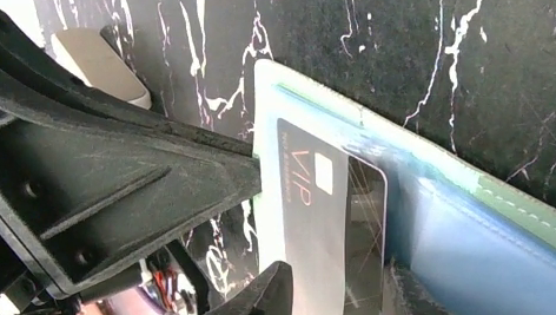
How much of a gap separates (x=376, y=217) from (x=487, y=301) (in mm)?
37

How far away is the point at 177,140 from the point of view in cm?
19.2

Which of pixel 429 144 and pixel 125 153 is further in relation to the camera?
pixel 125 153

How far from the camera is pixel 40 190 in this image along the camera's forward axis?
195 millimetres

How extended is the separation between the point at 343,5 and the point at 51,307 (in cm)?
30.7

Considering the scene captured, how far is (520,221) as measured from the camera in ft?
0.346

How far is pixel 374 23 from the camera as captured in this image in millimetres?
134

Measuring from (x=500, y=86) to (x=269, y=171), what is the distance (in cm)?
9.4

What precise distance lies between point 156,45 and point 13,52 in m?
0.084

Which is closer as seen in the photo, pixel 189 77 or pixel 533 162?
pixel 533 162

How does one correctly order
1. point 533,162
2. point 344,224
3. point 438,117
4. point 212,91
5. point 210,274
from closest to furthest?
point 533,162 < point 438,117 < point 344,224 < point 212,91 < point 210,274

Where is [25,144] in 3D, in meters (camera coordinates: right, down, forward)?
(-0.085, -0.004, 0.192)

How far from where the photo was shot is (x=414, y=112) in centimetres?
12.9

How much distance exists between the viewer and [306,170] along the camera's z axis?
15.8 cm

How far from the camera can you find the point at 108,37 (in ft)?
1.164

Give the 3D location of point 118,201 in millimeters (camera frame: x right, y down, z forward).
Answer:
(-57, 17, 197)

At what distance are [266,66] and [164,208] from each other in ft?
0.211

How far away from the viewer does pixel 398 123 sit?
13.6 cm

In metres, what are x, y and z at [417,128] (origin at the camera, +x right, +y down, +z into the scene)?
(0.036, -0.008, 0.129)

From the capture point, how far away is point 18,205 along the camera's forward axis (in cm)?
18.7

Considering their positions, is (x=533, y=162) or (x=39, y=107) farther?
(x=39, y=107)

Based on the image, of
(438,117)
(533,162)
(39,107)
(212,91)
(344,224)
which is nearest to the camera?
(533,162)

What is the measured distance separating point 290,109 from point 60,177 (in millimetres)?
88
